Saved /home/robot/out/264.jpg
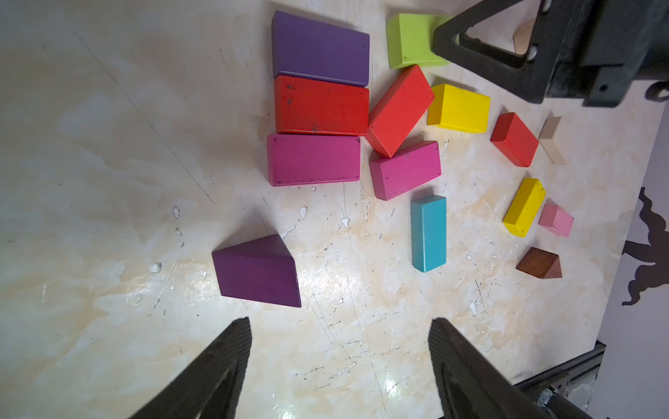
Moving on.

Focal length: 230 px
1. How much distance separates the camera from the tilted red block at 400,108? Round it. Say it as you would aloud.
seventeen centimetres
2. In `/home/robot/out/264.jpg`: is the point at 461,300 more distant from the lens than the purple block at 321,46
yes
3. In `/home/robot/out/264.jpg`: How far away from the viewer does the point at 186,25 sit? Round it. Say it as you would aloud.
twelve centimetres
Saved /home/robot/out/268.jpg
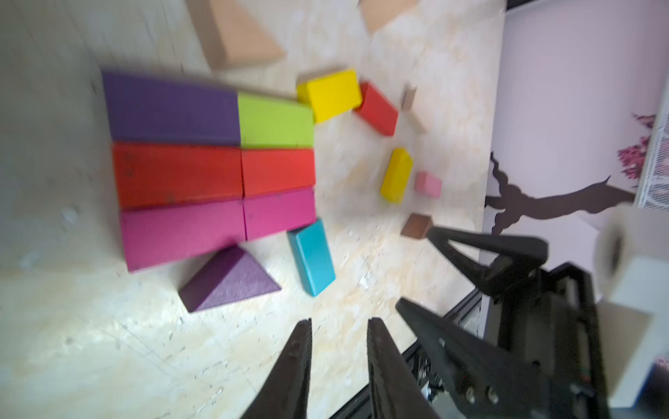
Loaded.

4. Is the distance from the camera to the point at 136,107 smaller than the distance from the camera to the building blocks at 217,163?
yes
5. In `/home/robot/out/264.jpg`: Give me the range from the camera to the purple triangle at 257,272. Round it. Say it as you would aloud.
thirteen centimetres
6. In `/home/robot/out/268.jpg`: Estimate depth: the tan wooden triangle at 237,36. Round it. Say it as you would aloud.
thirteen centimetres
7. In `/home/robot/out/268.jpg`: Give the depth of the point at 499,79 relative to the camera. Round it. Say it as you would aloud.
sixty-six centimetres
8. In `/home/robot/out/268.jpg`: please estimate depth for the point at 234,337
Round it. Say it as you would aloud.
eighteen centimetres
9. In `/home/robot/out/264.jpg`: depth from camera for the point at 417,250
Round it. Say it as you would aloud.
twenty-one centimetres
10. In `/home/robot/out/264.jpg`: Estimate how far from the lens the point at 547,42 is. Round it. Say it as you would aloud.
twelve centimetres
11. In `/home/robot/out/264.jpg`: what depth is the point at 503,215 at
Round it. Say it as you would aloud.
twenty-eight centimetres
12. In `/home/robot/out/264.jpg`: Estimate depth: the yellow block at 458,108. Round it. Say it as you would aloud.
twenty centimetres
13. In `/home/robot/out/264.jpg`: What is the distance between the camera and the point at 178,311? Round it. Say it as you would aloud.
fourteen centimetres
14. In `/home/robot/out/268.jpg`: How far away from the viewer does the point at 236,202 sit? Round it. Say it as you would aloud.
fifteen centimetres
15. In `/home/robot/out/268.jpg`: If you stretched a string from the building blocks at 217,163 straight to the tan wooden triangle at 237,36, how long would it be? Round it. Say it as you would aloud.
seven centimetres
